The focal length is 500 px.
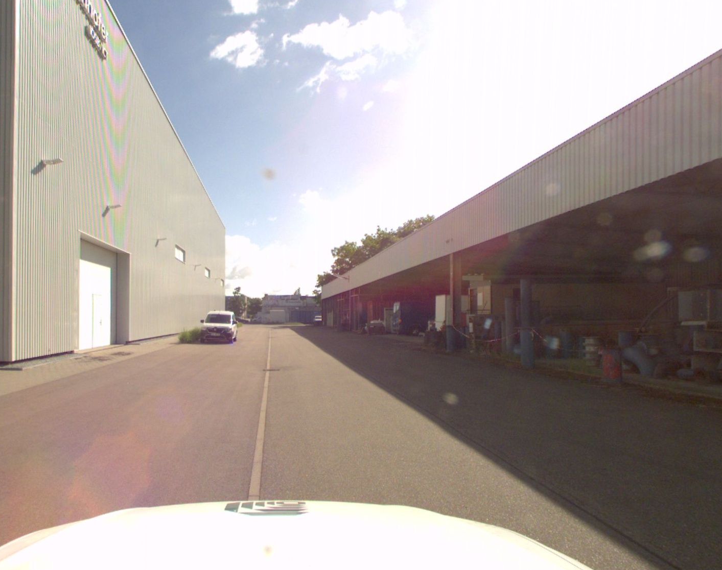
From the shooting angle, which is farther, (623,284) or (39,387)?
(623,284)

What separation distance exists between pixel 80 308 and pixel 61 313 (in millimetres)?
3477

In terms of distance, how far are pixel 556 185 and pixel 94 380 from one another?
12459mm

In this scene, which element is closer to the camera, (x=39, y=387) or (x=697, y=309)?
(x=39, y=387)

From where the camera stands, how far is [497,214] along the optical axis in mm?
17537

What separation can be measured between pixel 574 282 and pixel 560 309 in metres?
3.21

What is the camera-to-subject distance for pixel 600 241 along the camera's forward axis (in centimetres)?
2707

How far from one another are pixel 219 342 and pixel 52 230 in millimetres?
13897

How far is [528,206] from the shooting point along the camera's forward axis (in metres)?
15.6

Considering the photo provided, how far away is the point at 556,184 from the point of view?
562 inches

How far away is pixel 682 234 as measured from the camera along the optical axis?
23.3m

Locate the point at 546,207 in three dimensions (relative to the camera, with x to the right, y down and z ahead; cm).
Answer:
(472, -198, 1468)

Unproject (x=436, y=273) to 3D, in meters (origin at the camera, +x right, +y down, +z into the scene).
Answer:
(6.00, -0.89, 45.44)

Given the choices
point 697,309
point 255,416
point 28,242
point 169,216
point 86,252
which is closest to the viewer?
point 255,416

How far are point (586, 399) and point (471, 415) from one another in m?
2.61

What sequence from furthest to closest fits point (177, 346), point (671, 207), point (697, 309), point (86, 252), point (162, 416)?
point (177, 346) > point (671, 207) > point (86, 252) > point (697, 309) > point (162, 416)

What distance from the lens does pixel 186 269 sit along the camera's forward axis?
38116mm

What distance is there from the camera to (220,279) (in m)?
65.1

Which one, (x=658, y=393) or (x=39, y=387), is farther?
(x=658, y=393)

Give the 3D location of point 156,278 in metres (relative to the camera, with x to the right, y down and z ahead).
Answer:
(-12.24, -0.43, 27.75)

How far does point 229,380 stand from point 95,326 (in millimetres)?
11393

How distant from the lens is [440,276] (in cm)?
4517

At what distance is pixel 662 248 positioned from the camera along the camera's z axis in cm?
2749
